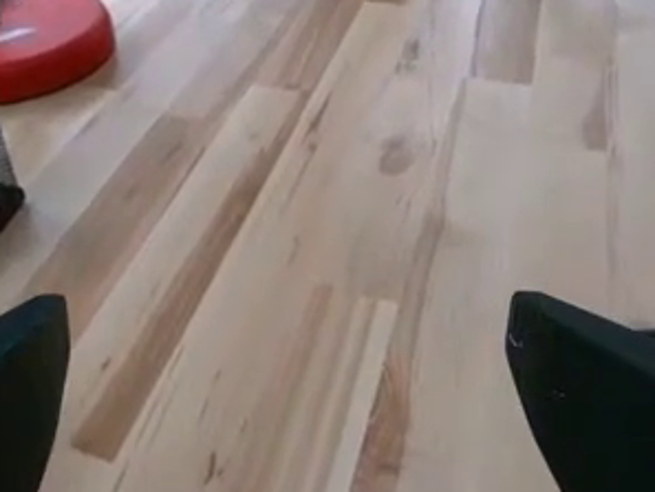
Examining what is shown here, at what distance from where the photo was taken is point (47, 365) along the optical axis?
0.094 meters

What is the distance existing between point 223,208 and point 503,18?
29.2 cm

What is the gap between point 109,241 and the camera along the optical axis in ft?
1.208

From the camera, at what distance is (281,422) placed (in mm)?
293

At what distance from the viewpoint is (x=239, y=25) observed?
0.549m

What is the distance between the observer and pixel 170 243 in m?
0.367

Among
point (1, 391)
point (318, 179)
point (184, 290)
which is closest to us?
point (1, 391)

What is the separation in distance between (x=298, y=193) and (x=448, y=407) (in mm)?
151

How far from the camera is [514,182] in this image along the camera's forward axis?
406mm

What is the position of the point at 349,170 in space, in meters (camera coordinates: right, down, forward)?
(0.011, -0.043, 0.414)

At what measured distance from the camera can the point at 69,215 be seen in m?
0.383

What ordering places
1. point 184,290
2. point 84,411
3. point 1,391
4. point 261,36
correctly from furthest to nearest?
point 261,36 > point 184,290 > point 84,411 > point 1,391

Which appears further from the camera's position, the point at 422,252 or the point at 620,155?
the point at 620,155

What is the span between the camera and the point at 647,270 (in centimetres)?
35.8

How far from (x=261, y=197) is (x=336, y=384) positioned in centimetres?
13.0

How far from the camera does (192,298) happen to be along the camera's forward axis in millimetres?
340

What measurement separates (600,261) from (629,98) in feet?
0.517

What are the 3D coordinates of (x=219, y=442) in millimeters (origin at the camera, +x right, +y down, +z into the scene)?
(-44, 78, 285)

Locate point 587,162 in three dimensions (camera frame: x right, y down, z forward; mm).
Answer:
(144, -48, 419)

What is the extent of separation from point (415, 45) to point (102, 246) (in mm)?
281

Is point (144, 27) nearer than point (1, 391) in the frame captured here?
No

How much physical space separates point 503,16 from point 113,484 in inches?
17.52
